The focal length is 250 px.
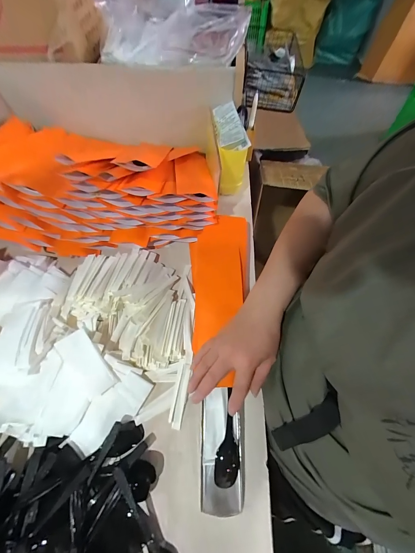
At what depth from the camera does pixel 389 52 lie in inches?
71.15

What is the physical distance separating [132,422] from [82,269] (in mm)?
278

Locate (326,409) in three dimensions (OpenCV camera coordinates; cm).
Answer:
(13.0, 14.6, 27.6)

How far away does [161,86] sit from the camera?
576 millimetres

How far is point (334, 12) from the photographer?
1.809 m

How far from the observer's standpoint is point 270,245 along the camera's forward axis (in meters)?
1.219

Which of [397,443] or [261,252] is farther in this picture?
[261,252]

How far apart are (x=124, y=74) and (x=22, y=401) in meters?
0.626

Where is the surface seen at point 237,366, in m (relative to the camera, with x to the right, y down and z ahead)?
(0.039, 0.116, 0.328)

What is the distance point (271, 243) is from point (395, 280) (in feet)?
3.391

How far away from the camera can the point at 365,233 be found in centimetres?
24.4

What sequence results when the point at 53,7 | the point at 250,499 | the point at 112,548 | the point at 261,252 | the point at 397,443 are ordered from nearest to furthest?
the point at 397,443
the point at 112,548
the point at 250,499
the point at 53,7
the point at 261,252

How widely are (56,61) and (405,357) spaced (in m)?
0.777

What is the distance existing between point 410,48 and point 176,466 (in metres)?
2.932

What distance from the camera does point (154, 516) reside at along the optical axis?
1.066ft

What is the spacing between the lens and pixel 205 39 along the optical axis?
0.528 metres

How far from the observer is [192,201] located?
1.544ft

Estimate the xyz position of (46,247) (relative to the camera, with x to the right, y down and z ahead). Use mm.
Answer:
(-321, -58, 502)

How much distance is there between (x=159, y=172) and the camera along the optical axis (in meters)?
0.468

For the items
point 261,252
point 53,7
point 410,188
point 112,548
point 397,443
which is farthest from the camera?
point 261,252

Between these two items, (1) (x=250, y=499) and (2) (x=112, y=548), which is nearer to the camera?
(2) (x=112, y=548)

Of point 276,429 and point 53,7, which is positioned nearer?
point 276,429

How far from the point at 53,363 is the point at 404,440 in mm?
409
